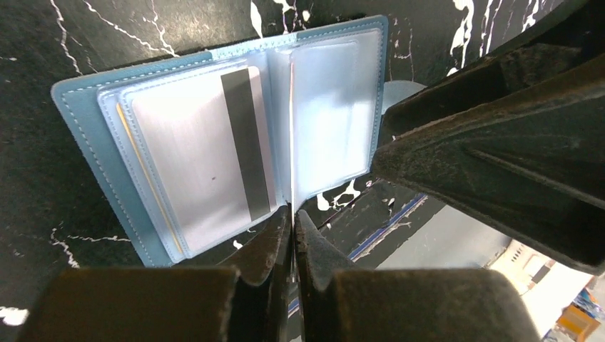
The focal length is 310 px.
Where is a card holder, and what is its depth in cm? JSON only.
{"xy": [242, 128], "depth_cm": 15.4}
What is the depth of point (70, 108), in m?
0.11
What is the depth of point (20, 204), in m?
0.12
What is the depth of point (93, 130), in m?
0.12
